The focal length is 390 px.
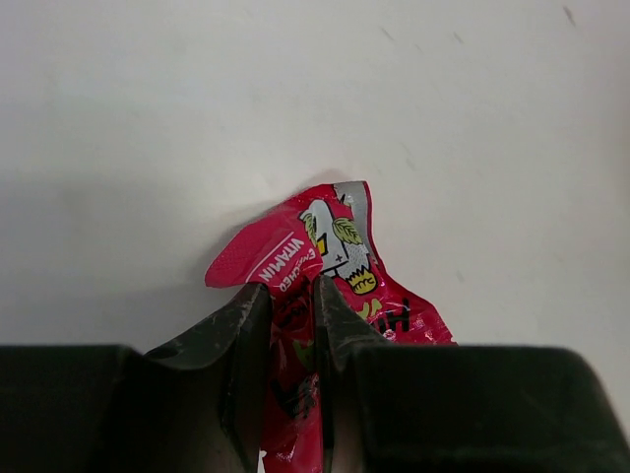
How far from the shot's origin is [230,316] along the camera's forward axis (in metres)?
0.099

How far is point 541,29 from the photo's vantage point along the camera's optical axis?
0.694ft

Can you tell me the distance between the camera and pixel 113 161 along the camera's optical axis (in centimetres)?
13.7

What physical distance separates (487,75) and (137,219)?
183 millimetres

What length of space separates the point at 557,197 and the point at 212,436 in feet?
0.774

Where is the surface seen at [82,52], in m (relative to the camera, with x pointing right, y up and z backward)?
(-0.078, 0.065, -0.132)

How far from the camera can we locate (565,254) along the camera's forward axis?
0.225 m

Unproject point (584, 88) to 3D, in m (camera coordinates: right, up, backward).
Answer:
(0.163, 0.090, -0.226)

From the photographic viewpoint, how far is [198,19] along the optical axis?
0.146 meters

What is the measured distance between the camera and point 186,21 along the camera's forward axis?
0.473ft

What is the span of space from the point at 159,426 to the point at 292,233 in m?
0.115

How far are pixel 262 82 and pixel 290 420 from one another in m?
0.126

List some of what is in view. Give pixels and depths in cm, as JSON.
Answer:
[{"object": "crinkly magenta snack packet", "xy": [340, 256], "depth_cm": 15.3}]

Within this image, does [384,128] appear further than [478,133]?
No

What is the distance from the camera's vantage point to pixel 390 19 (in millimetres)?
176

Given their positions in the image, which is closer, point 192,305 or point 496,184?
point 192,305

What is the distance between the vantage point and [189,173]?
0.147 metres

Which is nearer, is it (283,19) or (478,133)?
(283,19)
